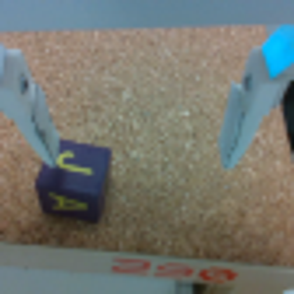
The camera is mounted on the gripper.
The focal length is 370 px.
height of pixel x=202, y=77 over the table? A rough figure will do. Around 0 centimeters.
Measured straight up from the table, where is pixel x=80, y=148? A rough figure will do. Around 3 centimeters.
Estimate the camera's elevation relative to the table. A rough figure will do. Around 21 centimeters.
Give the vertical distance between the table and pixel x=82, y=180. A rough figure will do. Around 3 centimeters.
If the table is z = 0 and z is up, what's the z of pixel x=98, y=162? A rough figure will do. Around 3 centimeters.
